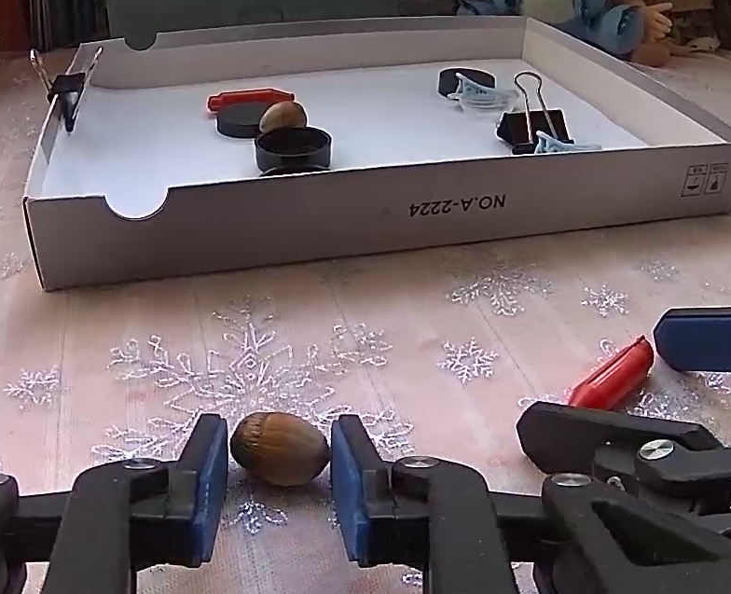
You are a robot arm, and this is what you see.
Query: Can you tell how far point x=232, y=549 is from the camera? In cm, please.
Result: About 14.8 centimeters from the camera.
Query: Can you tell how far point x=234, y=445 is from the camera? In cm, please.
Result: About 15.7 centimeters from the camera.
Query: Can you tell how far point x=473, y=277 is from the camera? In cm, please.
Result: About 24.0 centimeters from the camera.
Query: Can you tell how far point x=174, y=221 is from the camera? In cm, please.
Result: About 21.7 centimeters from the camera.
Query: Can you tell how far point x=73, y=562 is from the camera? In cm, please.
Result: About 7.1 centimeters from the camera.
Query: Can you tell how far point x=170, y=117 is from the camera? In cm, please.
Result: About 34.9 centimeters from the camera.
